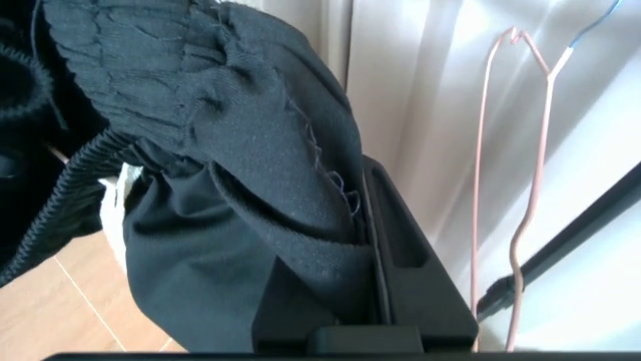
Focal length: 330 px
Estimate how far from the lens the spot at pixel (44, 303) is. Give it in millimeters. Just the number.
1224
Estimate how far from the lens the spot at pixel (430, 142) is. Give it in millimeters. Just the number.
696
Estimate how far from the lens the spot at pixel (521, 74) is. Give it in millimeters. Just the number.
523
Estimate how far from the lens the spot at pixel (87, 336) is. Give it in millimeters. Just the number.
1158
